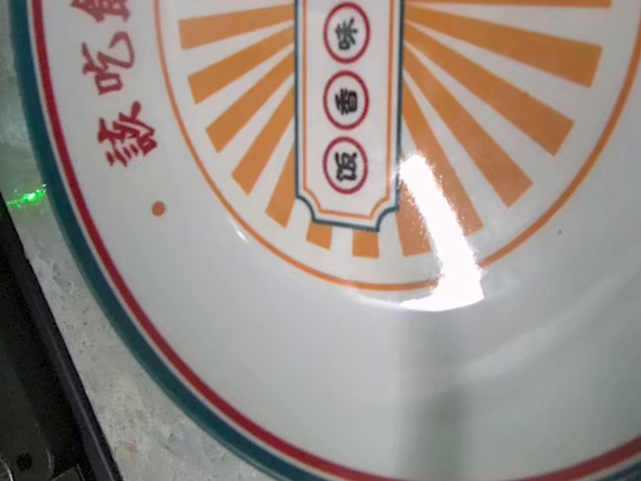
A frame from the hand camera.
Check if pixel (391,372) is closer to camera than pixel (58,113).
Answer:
yep
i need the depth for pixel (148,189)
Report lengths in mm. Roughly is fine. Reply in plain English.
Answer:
Relative to the camera, pixel (148,189) sits at a depth of 169 mm.
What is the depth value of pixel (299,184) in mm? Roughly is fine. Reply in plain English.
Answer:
The camera sees pixel (299,184) at a depth of 144 mm.
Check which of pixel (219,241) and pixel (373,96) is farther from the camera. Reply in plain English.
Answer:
Of pixel (219,241) and pixel (373,96), the one with the larger depth is pixel (219,241).
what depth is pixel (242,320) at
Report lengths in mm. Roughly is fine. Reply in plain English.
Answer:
The distance from the camera to pixel (242,320) is 157 mm.
